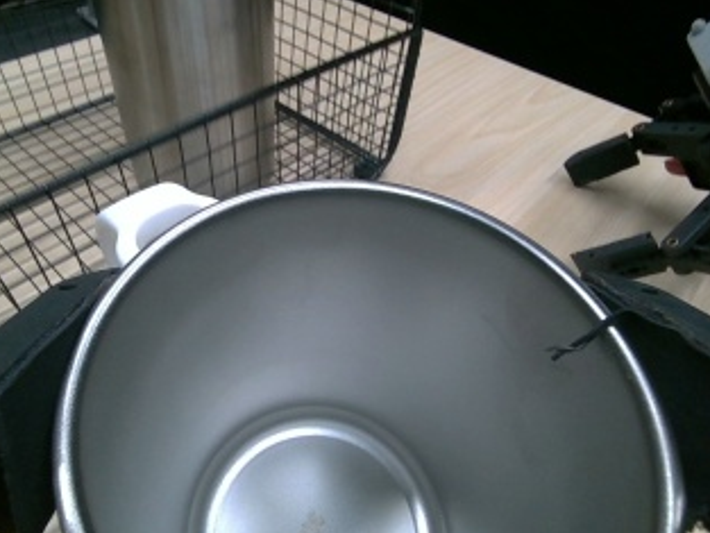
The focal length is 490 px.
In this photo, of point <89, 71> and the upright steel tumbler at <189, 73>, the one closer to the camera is the upright steel tumbler at <189, 73>.
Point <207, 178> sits 27 centimeters from the camera.
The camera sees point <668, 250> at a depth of 26 centimeters.
